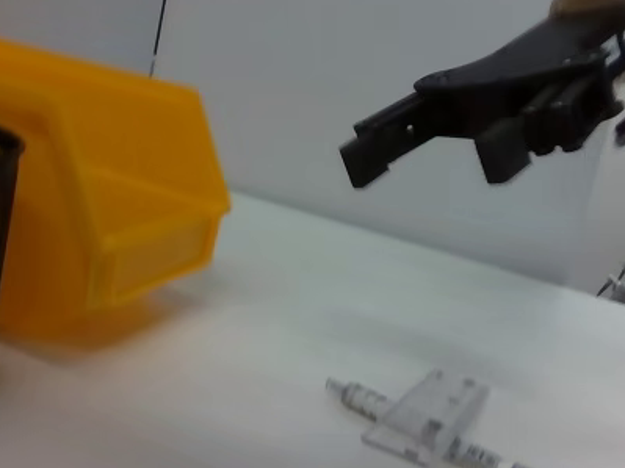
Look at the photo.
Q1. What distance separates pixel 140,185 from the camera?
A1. 53.8 cm

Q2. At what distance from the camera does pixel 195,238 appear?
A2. 50.6 cm

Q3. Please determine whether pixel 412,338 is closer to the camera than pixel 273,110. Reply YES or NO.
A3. YES

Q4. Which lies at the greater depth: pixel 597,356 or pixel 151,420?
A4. pixel 597,356

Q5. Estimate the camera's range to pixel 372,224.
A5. 84.3 cm

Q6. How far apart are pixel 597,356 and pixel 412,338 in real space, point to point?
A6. 13.1 cm

